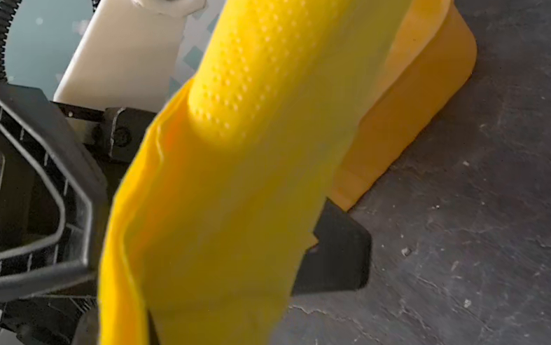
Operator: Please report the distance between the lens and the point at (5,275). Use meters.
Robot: Depth: 0.124 meters.
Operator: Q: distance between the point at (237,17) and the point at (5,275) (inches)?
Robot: Roughly 3.8 inches.
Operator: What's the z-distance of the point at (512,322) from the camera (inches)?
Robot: The camera is 12.9 inches from the point at (512,322).
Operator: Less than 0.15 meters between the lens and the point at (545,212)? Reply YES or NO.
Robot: NO
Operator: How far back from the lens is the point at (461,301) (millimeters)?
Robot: 345 millimeters, roughly.
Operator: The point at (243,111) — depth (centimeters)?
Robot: 8.3 centimeters or so.
